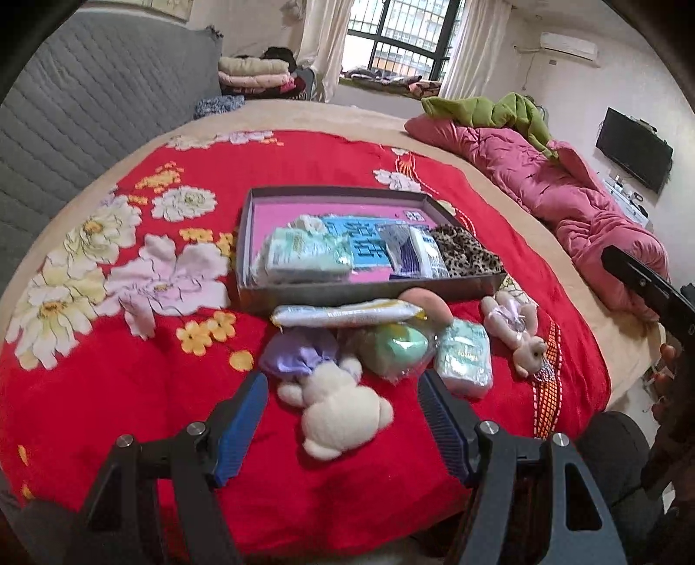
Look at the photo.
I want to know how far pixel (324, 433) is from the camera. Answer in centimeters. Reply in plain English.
Roughly 15.5 cm from the viewpoint.
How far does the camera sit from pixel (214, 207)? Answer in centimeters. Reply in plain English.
Depth: 33.5 cm.
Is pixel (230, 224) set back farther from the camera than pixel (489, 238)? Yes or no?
No.
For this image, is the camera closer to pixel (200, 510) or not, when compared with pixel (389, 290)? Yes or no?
Yes.
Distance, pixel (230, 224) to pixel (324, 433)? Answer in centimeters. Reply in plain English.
Around 28.1 cm.
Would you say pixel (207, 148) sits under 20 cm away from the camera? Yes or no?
No.
